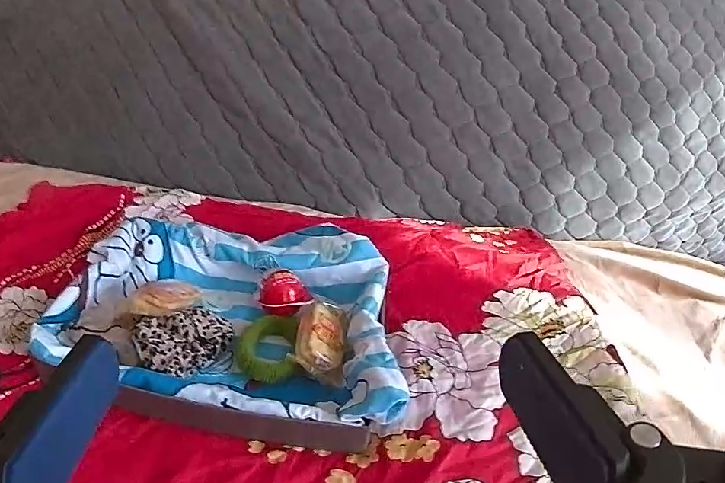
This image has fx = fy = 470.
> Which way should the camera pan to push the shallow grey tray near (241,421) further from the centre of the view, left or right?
right
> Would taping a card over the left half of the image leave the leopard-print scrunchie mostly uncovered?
no
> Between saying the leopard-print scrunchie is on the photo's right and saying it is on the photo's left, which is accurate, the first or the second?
the second
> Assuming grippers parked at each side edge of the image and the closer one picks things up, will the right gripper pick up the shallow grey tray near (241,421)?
no
